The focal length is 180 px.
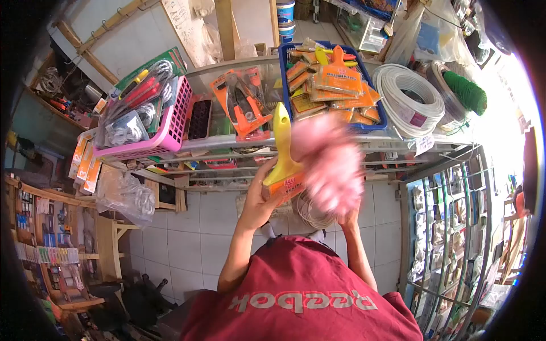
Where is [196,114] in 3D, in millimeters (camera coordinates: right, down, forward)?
(-281, -211, 587)

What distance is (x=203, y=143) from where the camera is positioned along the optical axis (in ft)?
1.628

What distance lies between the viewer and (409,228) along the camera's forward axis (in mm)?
1162

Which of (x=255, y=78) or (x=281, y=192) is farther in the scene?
(x=255, y=78)

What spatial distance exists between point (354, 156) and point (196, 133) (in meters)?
0.531

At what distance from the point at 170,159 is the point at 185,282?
1.403 m

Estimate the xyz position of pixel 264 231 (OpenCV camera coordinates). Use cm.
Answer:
(-5.4, 50.5, 139.5)

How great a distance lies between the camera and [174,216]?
1539 millimetres

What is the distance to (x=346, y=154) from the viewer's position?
0.781 feet

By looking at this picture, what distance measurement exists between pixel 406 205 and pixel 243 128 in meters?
1.622

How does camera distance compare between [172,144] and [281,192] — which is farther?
[172,144]

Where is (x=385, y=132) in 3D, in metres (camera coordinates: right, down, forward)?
(0.353, -0.119, 0.444)

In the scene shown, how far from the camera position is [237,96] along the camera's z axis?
464 mm

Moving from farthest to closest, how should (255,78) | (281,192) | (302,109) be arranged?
(255,78)
(302,109)
(281,192)

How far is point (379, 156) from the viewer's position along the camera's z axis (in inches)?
37.05

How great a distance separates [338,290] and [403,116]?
45.4 centimetres

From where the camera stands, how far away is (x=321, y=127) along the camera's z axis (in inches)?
8.52

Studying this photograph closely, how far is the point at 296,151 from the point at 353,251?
1.109 feet

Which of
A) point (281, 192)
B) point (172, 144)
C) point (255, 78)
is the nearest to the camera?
point (281, 192)

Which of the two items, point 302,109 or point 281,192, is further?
point 302,109

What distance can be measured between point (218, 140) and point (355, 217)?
1.424ft

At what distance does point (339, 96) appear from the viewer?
343 millimetres

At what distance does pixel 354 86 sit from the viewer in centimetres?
31.1
